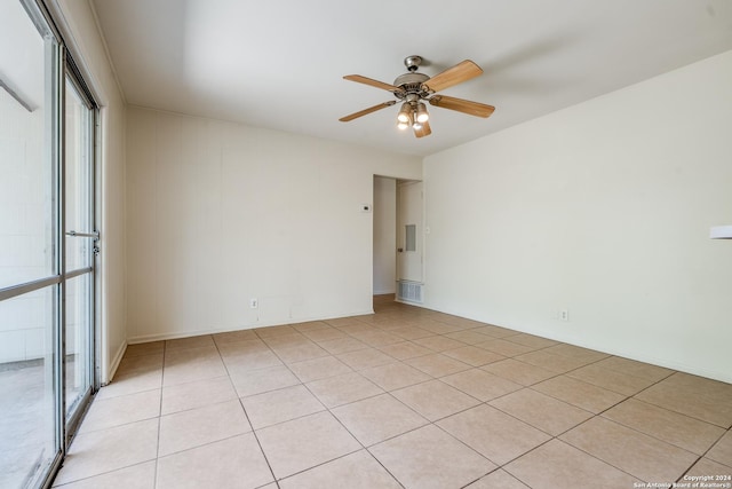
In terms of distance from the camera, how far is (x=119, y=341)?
3.23 meters

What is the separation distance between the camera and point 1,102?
4.15 feet

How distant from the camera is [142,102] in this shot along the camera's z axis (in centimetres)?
361

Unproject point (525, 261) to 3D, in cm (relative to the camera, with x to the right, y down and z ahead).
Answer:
(207, 22, 422)

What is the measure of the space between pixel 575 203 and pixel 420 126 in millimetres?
2107

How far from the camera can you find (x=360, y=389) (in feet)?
8.38

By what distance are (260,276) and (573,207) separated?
155 inches

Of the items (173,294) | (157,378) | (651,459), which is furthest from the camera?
(173,294)

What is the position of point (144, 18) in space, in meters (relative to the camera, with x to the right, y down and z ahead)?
(-1.55, -1.58, 2.28)

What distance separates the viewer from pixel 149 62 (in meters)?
2.82

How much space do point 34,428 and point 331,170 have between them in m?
4.02

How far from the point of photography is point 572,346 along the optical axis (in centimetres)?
365

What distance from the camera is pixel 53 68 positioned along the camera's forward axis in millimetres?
1733

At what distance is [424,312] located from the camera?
5461mm

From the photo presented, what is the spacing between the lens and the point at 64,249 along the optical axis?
176 centimetres

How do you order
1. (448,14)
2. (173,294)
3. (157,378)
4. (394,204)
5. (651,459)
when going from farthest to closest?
(394,204)
(173,294)
(157,378)
(448,14)
(651,459)

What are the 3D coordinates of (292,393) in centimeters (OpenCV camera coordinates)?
(-56, 114, 249)

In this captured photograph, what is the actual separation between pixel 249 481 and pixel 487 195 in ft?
14.2

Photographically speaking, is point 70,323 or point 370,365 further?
point 370,365

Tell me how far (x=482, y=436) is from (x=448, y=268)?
3.52 metres

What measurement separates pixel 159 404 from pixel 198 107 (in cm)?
309

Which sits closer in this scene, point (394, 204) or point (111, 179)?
point (111, 179)

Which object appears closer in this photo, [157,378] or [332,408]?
[332,408]
